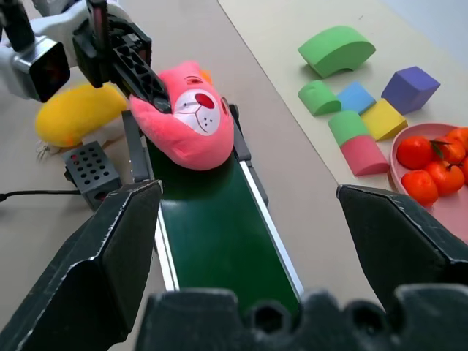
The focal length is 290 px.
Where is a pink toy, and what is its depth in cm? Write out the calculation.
Position in the image: (195, 135)
Endpoints: (154, 144), (220, 97)
Span in pixels = √((220 - 154)² + (144 - 97)²) = 81 px
Physical span ≈ 7.2 cm
Distance = focal length · physical span / span in pixels = 290 · 7.2 / 81 = 25.8 cm
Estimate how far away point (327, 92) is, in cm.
42.0
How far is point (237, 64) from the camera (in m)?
0.491
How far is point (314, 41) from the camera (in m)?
0.463
